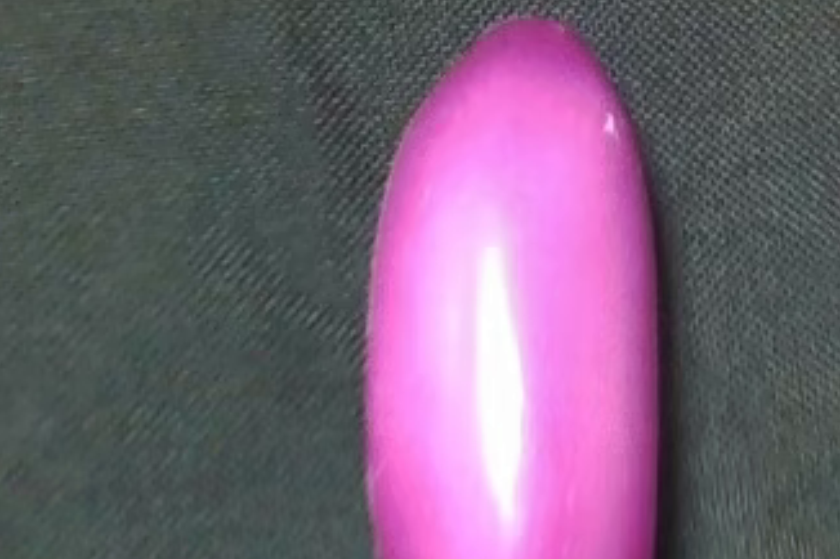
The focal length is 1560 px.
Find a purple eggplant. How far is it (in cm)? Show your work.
Position in the image: (514, 423)
Endpoints: (374, 524), (653, 524)
Apparent span = 653 - 374 = 279 px
True span ≈ 4.8 cm
Distance = focal length * true span / apparent span = 1560 * 4.8 / 279 = 26.8 cm
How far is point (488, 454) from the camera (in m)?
0.254
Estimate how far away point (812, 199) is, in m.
0.302
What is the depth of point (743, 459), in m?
0.298
